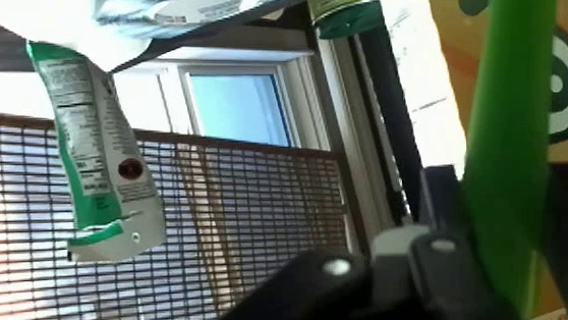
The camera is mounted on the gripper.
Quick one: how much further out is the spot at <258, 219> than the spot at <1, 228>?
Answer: 1.6ft
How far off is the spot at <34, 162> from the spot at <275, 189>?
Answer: 2.1ft
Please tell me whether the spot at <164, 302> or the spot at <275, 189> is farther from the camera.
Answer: the spot at <275, 189>
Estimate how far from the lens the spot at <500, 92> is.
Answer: 0.5ft
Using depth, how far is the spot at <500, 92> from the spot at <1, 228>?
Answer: 4.3ft
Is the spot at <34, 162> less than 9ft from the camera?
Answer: yes
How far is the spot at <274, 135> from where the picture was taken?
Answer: 6.9ft
